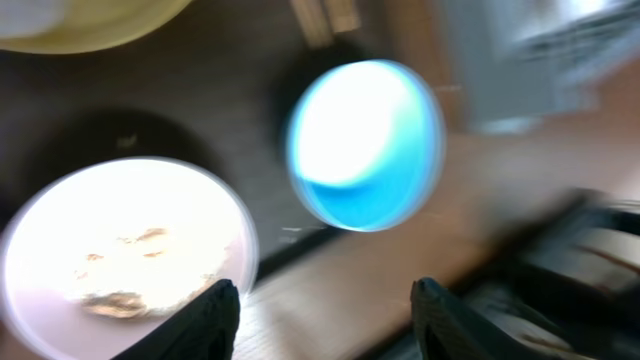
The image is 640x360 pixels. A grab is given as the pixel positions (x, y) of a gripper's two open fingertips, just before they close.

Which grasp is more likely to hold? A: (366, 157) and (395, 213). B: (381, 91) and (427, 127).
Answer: A

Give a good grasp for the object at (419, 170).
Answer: [[330, 243], [344, 176]]

